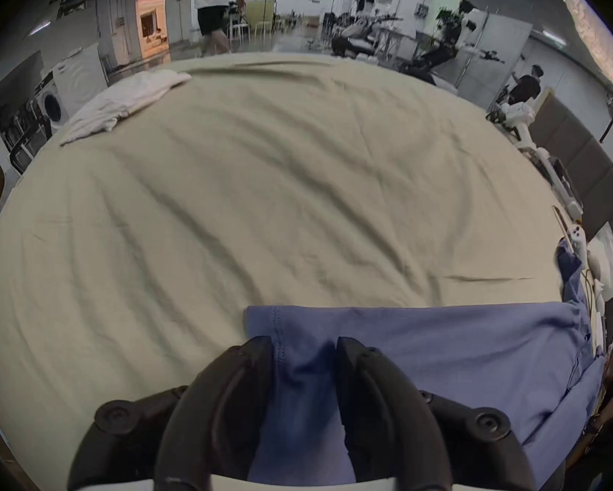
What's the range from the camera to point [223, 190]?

0.153 metres

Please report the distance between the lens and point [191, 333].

0.100 metres

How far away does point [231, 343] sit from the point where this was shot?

0.101 metres

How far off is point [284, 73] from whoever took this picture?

0.319 metres

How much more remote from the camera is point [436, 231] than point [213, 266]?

0.037 metres

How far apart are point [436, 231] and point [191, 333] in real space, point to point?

0.197 metres

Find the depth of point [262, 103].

0.238 metres

